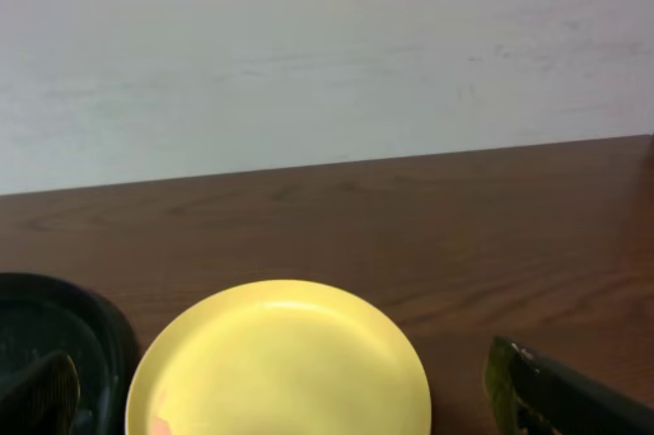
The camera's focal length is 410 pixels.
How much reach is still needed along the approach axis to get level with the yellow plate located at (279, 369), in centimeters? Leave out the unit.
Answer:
15.5
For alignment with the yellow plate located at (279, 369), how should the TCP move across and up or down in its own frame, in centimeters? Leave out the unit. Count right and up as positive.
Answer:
[0.7, -14.4]
